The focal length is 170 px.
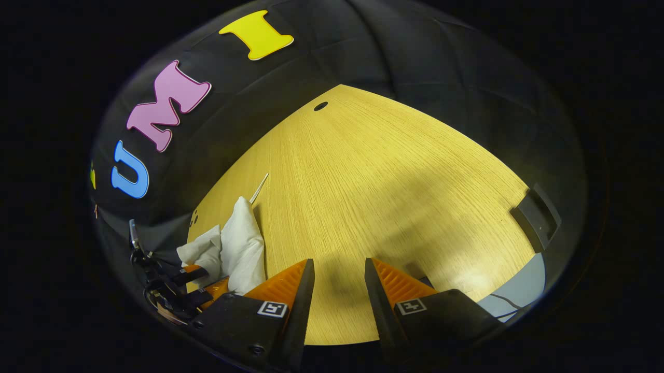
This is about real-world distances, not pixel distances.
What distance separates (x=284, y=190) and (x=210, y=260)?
0.238 meters

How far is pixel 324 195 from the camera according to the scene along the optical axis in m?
0.260

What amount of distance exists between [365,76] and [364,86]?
50mm

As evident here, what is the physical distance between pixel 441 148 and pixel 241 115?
628 millimetres

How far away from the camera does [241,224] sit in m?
0.288

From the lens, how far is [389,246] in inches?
6.50

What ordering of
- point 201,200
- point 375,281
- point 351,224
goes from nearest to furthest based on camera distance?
1. point 375,281
2. point 351,224
3. point 201,200

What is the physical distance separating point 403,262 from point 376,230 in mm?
54

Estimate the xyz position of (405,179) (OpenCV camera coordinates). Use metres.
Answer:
(0.093, -0.016, 0.198)

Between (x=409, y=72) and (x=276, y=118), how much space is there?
1.761ft

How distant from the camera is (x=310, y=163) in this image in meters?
0.328

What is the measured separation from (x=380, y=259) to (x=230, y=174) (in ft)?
2.223

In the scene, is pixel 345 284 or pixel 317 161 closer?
pixel 345 284

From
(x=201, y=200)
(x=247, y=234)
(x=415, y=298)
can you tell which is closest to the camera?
(x=415, y=298)

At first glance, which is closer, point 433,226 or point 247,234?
point 433,226

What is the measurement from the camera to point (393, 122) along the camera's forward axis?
10.39 inches

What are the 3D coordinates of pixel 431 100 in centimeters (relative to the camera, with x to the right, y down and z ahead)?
(34.2, -35.8, 42.3)

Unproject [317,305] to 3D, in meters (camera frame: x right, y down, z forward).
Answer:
(-0.020, 0.167, 0.163)

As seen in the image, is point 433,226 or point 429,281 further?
point 433,226

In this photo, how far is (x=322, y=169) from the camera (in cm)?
29.7

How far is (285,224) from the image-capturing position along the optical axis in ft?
0.901

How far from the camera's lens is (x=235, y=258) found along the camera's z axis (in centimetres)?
25.7

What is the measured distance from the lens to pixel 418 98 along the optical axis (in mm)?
453
